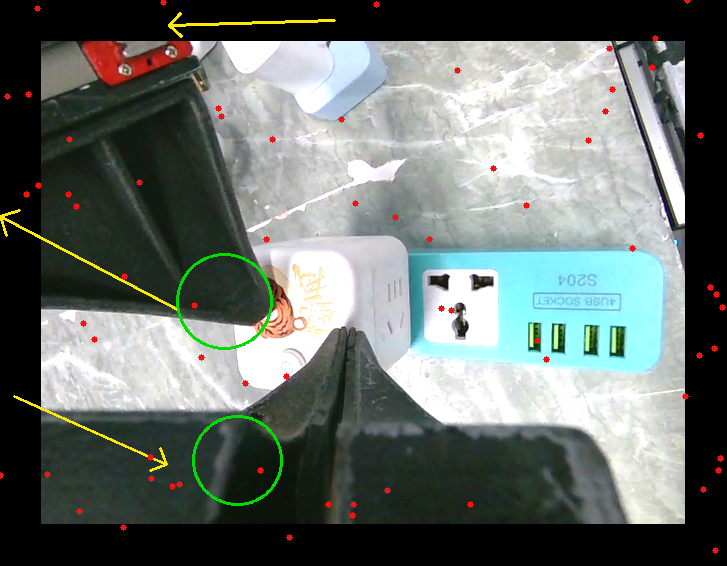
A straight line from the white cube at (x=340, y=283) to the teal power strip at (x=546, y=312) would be nine centimetres long.
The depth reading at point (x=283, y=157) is twenty-six centimetres.
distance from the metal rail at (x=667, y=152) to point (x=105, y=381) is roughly forty-one centimetres
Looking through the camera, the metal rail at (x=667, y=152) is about eighteen centimetres away.
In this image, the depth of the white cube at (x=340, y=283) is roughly fifteen centimetres.
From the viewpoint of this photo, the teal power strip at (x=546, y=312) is eighteen centimetres away.
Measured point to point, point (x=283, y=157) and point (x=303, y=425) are twenty-two centimetres apart.
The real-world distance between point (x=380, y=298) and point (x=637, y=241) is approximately twelve centimetres.
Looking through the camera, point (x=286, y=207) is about twenty-six centimetres away.
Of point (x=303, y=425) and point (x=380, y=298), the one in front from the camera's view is point (x=303, y=425).
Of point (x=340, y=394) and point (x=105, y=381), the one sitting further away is point (x=105, y=381).
